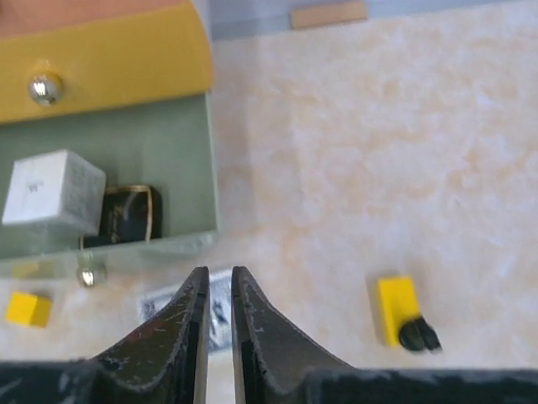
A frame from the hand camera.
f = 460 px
* **the grey-green drawer located at (145, 141) forward separation from the gripper tips along the tool axis:** 242 mm
* **gripper tip distance to the yellow block located at (30, 307):** 294 mm
* **the grey-green drawer located at (145, 141) horizontal side vs hand:** Left
